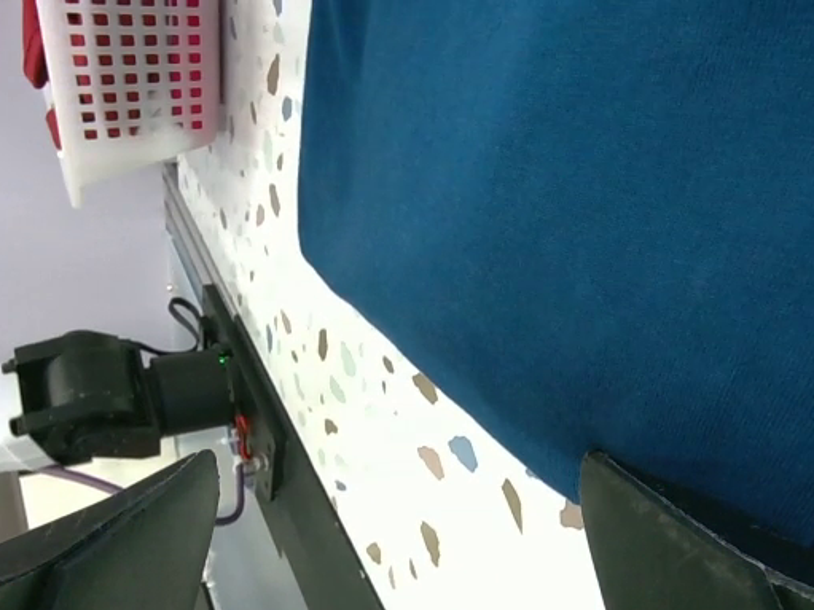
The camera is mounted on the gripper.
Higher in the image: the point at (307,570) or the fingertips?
The fingertips.

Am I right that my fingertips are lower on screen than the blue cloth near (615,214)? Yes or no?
Yes.

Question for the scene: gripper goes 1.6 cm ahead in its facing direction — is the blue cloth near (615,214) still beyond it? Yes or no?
Yes.

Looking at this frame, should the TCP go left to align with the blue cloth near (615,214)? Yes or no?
No.

